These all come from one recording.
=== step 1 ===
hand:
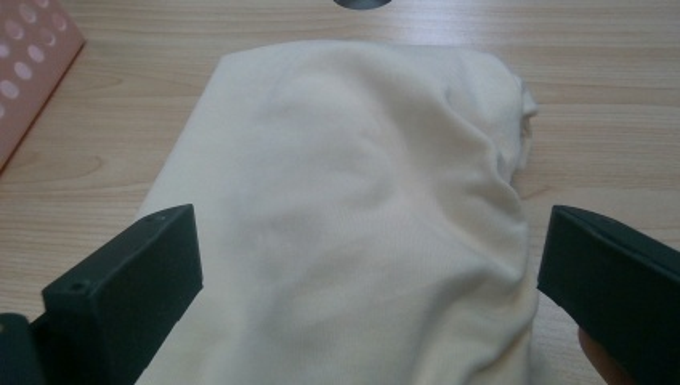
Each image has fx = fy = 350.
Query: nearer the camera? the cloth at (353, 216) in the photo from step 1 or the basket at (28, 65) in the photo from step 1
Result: The cloth
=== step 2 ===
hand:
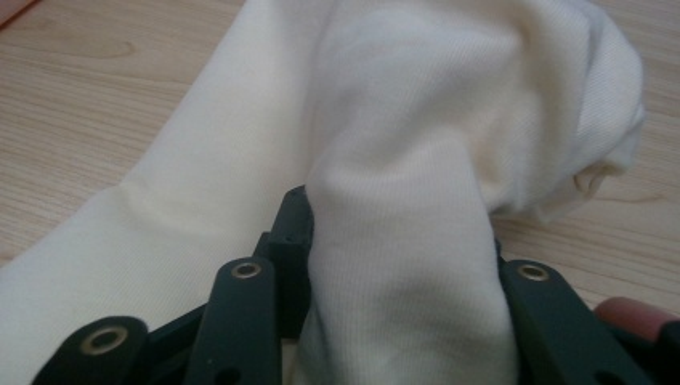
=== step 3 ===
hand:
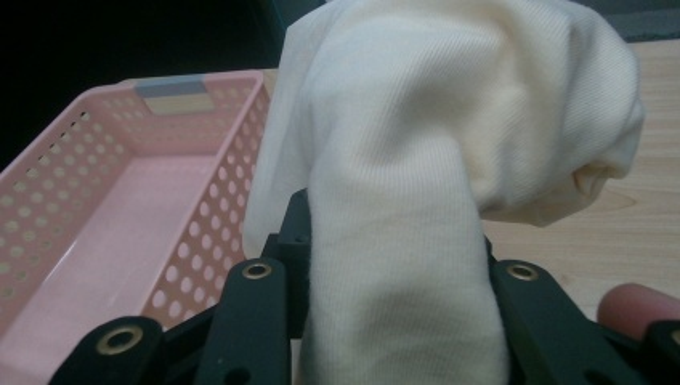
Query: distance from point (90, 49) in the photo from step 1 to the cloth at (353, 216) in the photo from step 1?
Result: 24.4 centimeters
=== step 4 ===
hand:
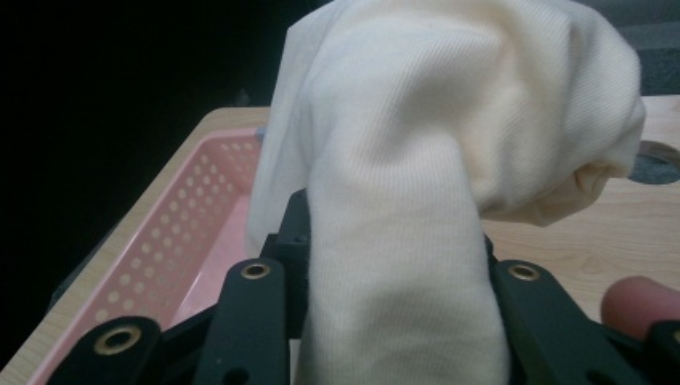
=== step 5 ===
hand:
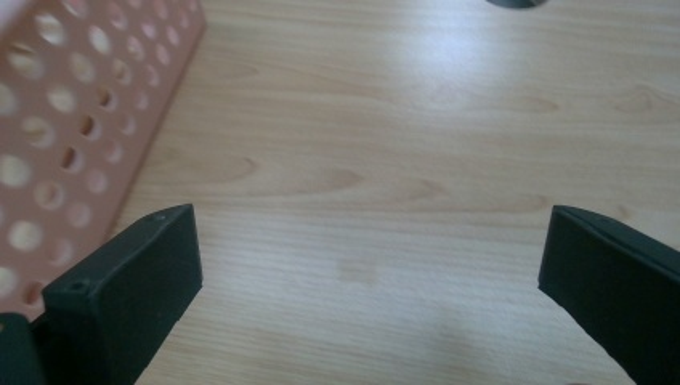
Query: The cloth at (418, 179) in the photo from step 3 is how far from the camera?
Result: 6.9 centimeters
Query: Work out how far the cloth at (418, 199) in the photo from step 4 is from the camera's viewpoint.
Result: 6.7 centimeters
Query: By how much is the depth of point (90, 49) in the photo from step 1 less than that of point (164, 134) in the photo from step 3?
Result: 12.1 centimeters
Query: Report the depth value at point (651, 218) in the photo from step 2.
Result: 13.5 centimeters
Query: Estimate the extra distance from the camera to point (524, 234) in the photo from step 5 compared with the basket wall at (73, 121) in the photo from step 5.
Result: 2.2 centimeters
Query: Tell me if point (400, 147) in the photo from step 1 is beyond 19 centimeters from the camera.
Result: Nope
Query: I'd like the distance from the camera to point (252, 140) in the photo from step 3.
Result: 27.2 centimeters
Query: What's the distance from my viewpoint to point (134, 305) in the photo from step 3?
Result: 27.6 centimeters
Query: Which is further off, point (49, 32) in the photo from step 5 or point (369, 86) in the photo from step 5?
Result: Point (369, 86) in the photo from step 5
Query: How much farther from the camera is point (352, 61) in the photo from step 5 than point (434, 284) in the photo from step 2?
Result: 13.9 centimeters
